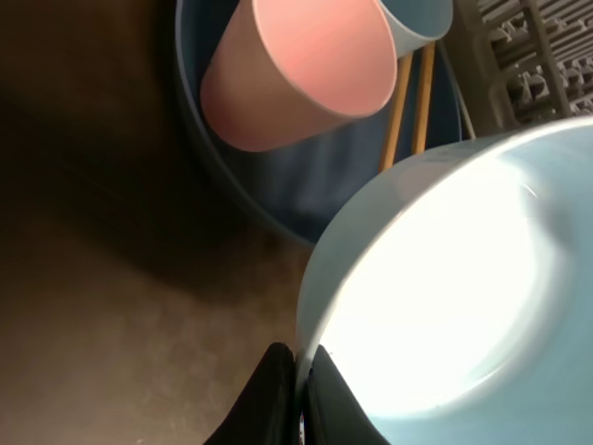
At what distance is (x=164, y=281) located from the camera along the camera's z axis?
19.7cm

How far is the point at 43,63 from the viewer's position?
182 mm

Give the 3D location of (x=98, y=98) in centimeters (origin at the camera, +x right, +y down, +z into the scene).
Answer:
(-9.7, -6.0, 19.3)

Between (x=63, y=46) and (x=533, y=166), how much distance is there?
0.671 feet

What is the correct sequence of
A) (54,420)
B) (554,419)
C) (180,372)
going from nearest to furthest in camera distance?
(554,419) → (54,420) → (180,372)

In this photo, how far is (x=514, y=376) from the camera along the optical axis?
139mm

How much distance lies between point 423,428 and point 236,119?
0.15 metres

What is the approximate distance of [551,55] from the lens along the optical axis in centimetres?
26.6

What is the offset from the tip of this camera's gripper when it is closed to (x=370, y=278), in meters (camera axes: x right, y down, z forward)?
(0.024, -0.017, 0.028)

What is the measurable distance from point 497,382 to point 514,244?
0.05 metres

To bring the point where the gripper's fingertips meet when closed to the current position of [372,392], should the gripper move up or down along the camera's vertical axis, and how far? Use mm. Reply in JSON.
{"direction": "down", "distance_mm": 22}

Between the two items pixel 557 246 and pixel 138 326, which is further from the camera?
pixel 138 326

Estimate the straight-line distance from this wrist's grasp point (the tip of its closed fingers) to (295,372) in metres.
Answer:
0.02

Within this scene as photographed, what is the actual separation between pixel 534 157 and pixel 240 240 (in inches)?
5.96

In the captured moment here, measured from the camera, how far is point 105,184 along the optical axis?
0.19 meters

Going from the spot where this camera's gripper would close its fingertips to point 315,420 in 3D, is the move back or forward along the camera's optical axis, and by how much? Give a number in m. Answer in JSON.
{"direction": "back", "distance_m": 0.033}

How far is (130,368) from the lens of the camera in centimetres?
18.1

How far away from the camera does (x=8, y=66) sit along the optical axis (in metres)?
0.17

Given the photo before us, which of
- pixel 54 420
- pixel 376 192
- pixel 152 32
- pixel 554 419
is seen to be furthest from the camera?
pixel 152 32

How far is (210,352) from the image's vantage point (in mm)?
203

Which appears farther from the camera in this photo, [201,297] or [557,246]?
[201,297]

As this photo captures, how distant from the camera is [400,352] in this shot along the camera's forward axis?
13.5 centimetres

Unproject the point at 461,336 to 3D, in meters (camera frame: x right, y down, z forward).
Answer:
(0.057, 0.040, 0.140)

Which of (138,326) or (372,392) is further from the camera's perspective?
(138,326)

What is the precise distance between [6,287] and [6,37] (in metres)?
0.11

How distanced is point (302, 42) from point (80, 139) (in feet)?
0.37

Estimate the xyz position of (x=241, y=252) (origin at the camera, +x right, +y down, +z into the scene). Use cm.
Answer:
(-3.0, 1.7, 22.2)
